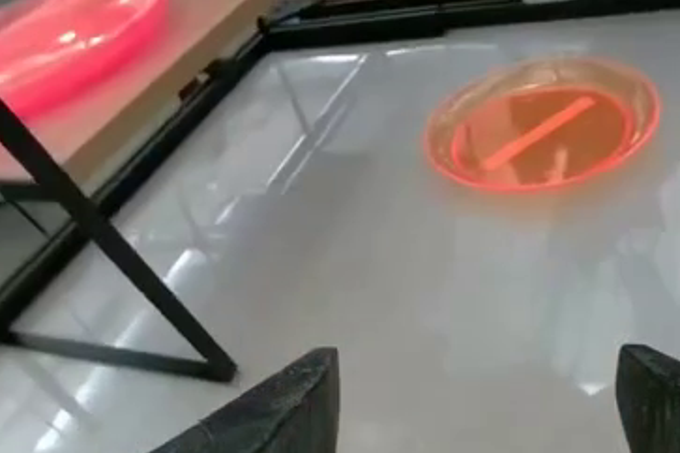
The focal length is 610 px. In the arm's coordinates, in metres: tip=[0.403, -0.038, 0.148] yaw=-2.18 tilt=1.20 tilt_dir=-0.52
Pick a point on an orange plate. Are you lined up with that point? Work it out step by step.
Orange plate: pixel (542, 120)
Spot straight below the gripper: below the image
Gap right in the image ≈ 0.046 m
Gap up in the image ≈ 0.331 m
Image right, in the arm's axes = (cos(yaw), sin(yaw)) = (cos(-2.18), sin(-2.18)) = (-0.572, -0.820)
Image up, in the arm's axes = (-sin(yaw), cos(yaw)) = (0.820, -0.572)
Move = gap right * image right + gap up * image up = 0.046 * (-0.572, -0.820) + 0.331 * (0.820, -0.572) = (0.245, -0.227) m
Goal = tip + move = (0.403, -0.038) + (0.245, -0.227) = (0.648, -0.265) m
Distance to move = sqrt(0.245^2 + (-0.227)^2) = 0.334 m
Lined up (within 0.02 m)? 0.334 >= 0.02, so no
